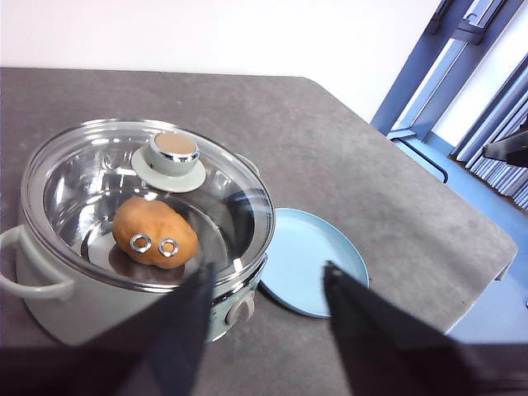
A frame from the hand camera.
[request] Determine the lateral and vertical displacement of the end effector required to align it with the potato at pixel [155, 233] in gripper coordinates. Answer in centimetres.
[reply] left 11.7cm, down 9.6cm
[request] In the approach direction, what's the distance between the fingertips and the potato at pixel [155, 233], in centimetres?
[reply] approx. 23.8cm
